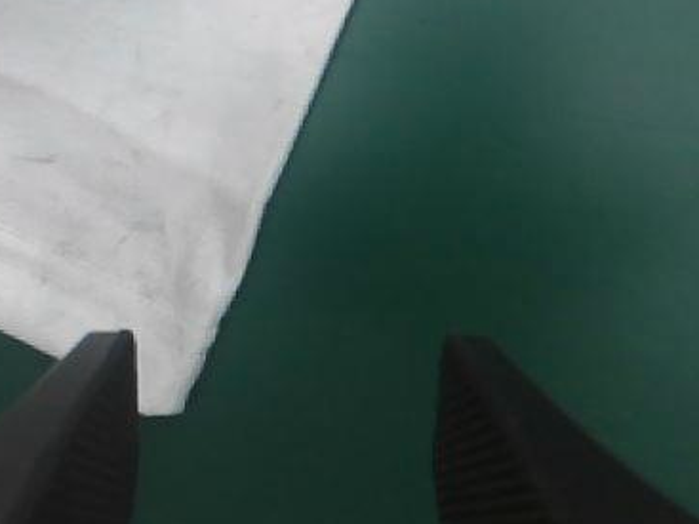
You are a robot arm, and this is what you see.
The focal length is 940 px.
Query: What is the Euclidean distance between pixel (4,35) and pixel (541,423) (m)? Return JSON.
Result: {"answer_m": 0.145}
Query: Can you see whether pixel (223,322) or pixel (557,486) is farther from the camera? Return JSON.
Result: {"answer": "pixel (223,322)"}
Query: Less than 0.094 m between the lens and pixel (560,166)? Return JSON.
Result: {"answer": false}
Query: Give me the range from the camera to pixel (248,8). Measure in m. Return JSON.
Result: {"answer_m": 0.184}
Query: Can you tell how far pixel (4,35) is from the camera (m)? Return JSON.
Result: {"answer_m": 0.191}
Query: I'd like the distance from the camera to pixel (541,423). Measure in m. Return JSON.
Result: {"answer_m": 0.099}
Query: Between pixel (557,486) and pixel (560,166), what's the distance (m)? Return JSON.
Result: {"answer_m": 0.108}
